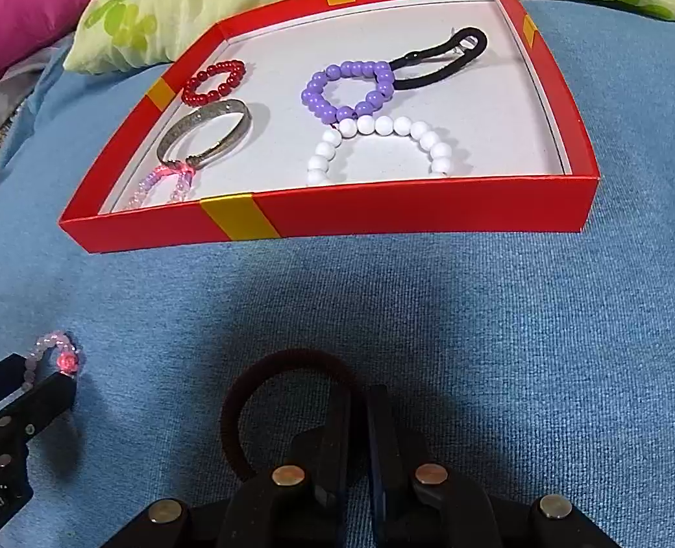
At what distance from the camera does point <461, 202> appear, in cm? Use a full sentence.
Point <461, 202> is at a depth of 13.3 centimetres.

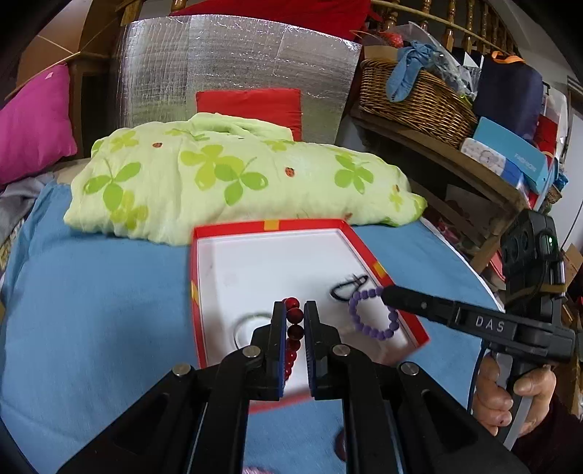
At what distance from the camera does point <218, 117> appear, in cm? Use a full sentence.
Point <218, 117> is at a depth of 61.9 centimetres.

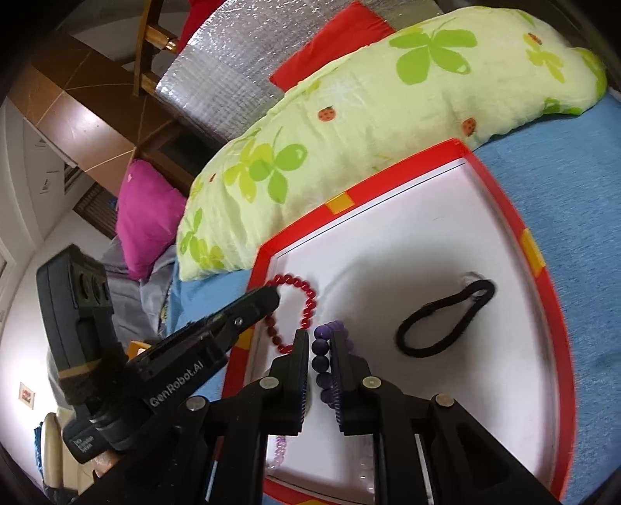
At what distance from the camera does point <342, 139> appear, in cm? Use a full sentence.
Point <342, 139> is at a depth of 20.8 centimetres.

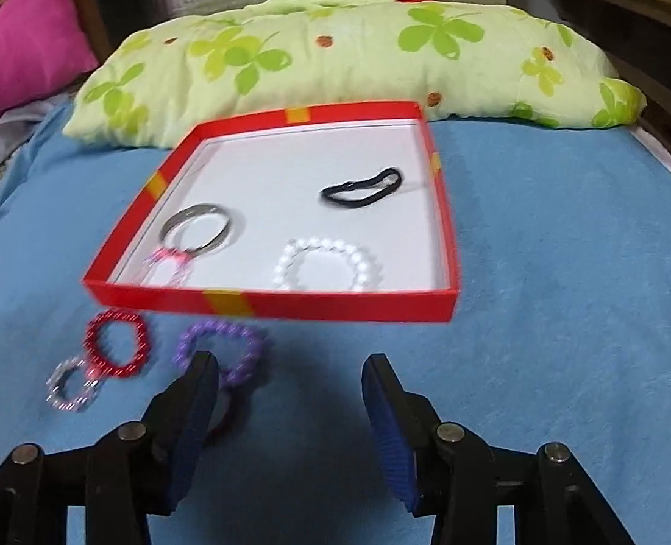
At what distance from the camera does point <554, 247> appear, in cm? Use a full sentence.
Point <554, 247> is at a depth of 25.6 centimetres.

